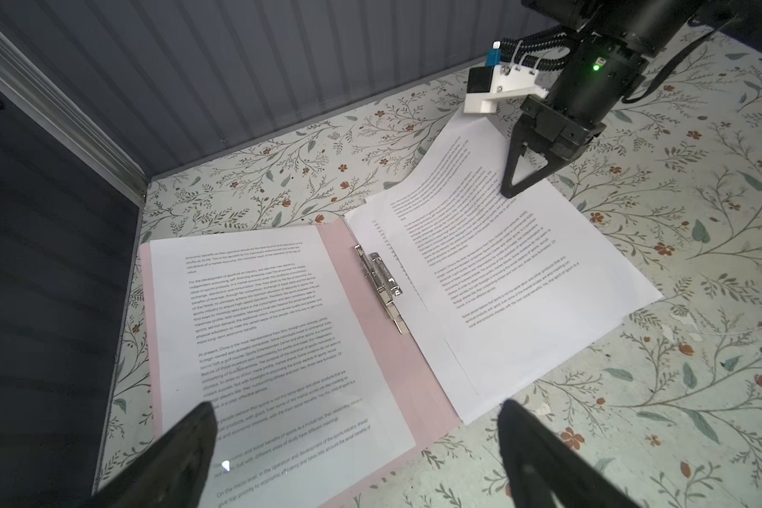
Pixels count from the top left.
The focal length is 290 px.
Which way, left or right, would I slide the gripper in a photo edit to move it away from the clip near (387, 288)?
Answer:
Left.
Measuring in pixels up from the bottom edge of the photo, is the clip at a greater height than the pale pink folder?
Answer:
Yes.
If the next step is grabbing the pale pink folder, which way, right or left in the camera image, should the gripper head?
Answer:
Right.
